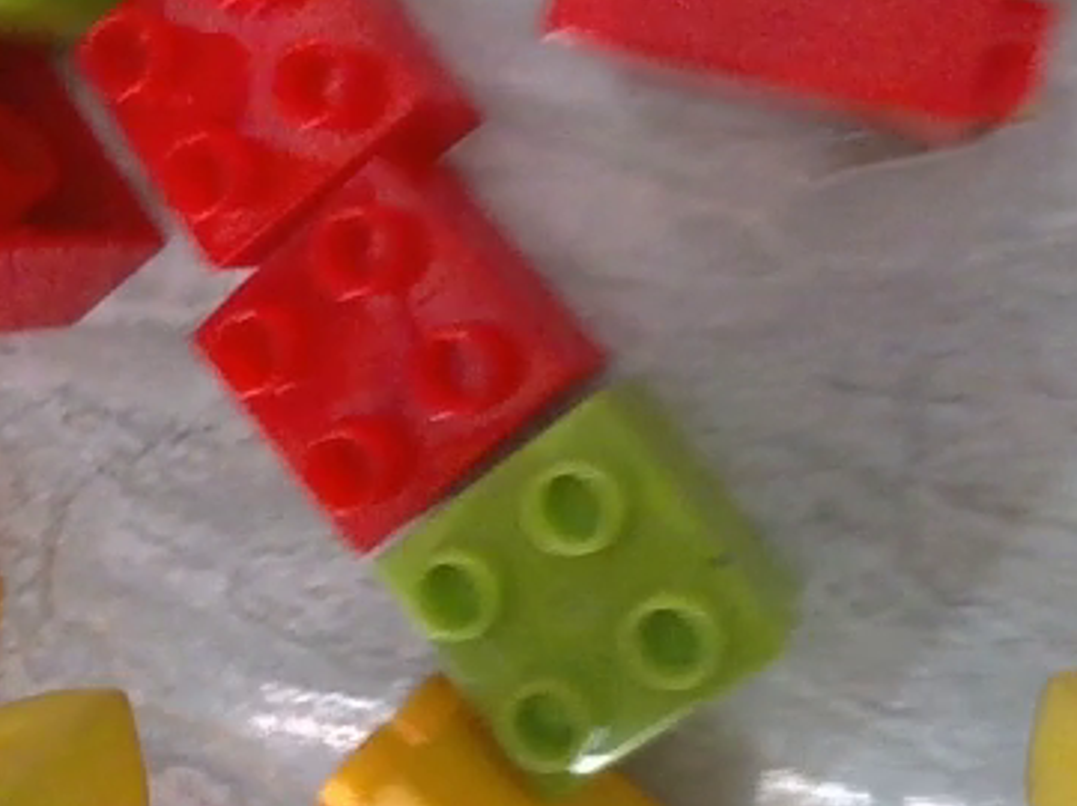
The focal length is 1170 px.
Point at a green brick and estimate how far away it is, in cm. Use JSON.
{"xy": [592, 592], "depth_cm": 11.7}
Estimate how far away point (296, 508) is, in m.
0.148
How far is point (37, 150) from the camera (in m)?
0.140
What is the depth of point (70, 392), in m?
0.156
